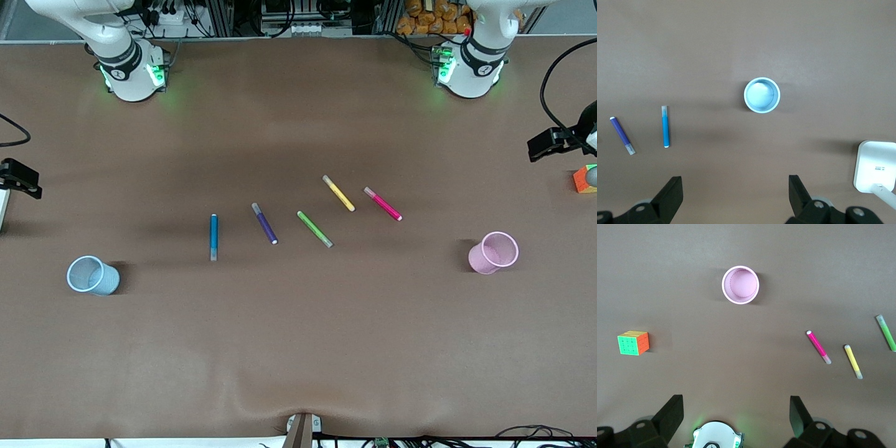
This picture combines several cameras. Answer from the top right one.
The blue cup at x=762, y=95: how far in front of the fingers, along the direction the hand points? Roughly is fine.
39 centimeters

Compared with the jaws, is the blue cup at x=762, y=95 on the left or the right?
right

